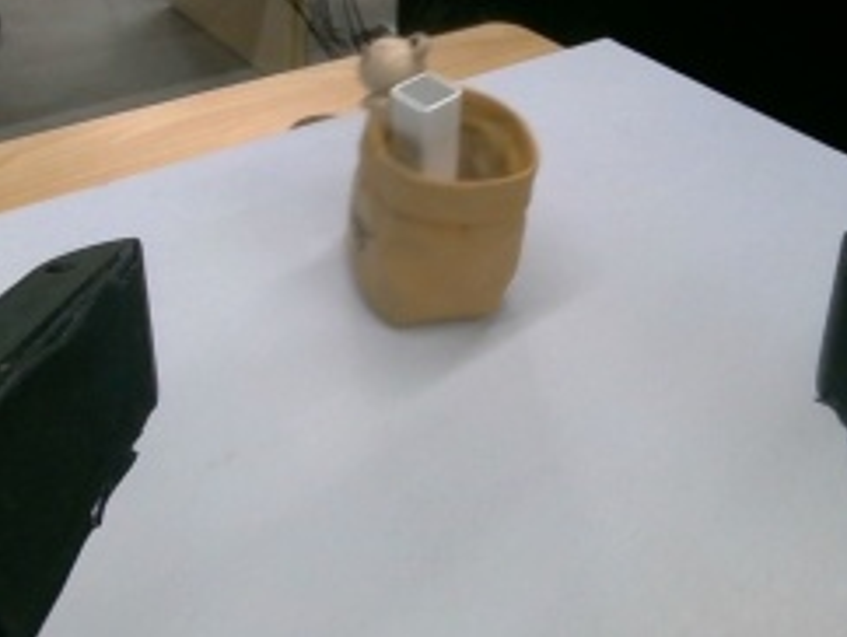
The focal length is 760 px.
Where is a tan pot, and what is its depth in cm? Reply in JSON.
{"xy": [435, 232], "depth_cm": 28.1}
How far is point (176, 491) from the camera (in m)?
0.244
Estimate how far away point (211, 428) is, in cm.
26.5
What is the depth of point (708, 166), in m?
0.448
